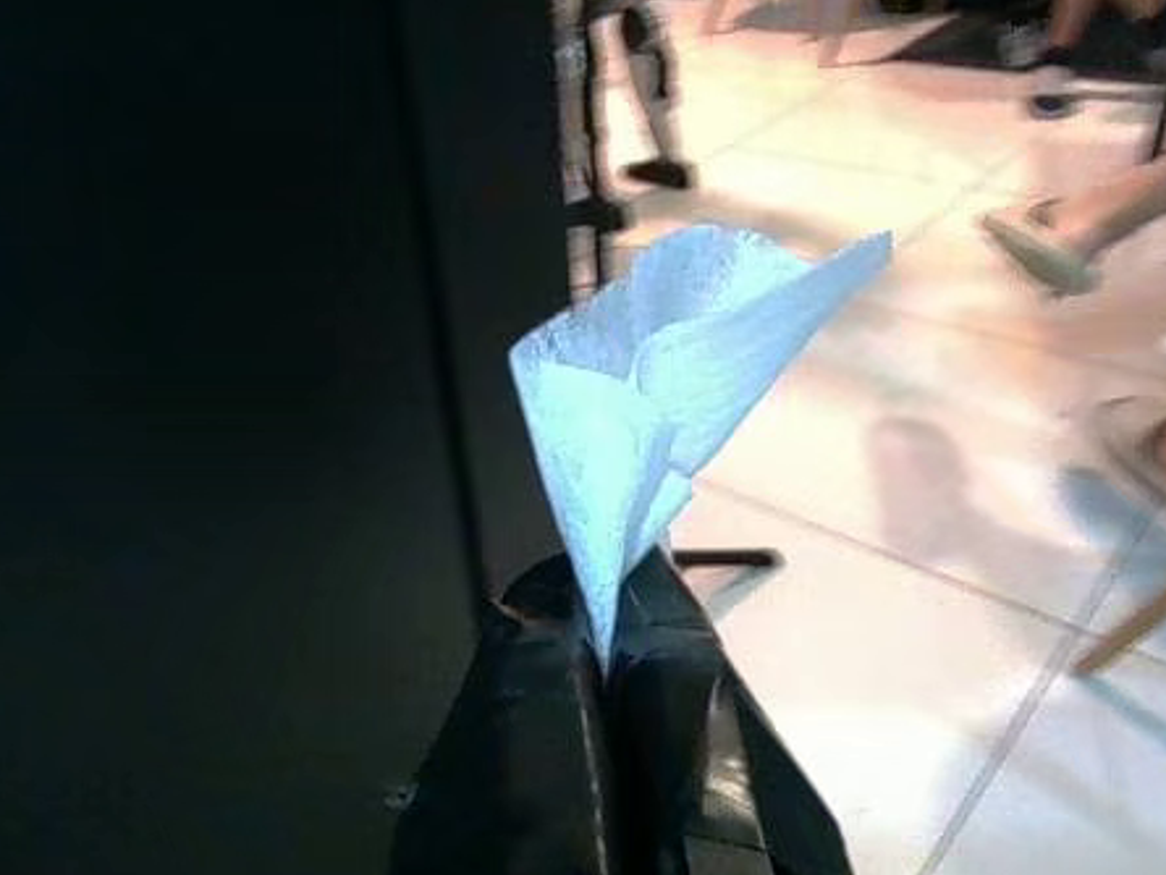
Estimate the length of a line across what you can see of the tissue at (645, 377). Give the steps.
Actual size ~ 2.1 cm
Edges: (557, 315), (728, 436)
Apparent size = sqrt((728 - 557)**2 + (436 - 315)**2) = 209 px
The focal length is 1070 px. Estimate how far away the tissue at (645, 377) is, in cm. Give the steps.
Distance = focal length * actual size / apparent size = 1070 * 2.1 / 209 = 10.8 cm
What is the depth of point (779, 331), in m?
0.104
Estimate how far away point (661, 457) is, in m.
0.095
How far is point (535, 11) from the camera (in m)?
0.663
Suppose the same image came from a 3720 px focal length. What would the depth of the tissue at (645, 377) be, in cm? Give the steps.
Distance = focal length * actual size / apparent size = 3720 * 2.1 / 209 = 37.4 cm
